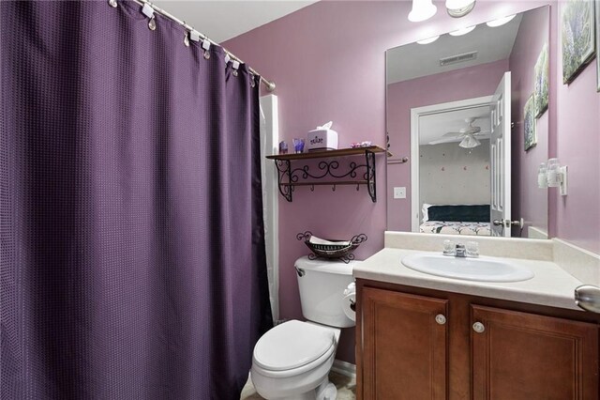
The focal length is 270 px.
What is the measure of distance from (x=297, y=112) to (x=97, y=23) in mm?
1220

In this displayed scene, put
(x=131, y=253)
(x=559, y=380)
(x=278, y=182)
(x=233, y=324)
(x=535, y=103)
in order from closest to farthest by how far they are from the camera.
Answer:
(x=559, y=380), (x=131, y=253), (x=535, y=103), (x=233, y=324), (x=278, y=182)

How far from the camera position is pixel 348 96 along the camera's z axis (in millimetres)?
1741

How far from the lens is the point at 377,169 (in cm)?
167

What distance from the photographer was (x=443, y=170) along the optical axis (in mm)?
1510

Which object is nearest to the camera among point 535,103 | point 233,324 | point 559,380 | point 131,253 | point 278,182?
point 559,380

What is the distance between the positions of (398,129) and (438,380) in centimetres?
126

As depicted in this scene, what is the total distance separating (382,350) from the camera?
42.5 inches

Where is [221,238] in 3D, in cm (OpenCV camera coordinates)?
(-42, 20, 141)

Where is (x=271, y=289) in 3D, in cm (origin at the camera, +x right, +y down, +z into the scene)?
(-22, 68, 203)

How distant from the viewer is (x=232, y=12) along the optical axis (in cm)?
195

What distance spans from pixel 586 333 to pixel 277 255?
1.60 m

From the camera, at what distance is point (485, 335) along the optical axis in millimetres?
904

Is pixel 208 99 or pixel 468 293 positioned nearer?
pixel 468 293

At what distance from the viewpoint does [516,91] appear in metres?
1.35

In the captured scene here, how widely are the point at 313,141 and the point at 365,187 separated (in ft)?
1.45

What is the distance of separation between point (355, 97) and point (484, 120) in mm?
731

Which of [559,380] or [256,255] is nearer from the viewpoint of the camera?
[559,380]

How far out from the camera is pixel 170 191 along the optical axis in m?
1.20

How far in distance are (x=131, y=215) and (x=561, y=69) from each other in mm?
1866

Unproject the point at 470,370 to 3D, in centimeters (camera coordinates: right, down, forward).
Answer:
(60, 60, 93)

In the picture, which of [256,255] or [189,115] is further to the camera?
[256,255]

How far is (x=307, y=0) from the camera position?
1.82 meters
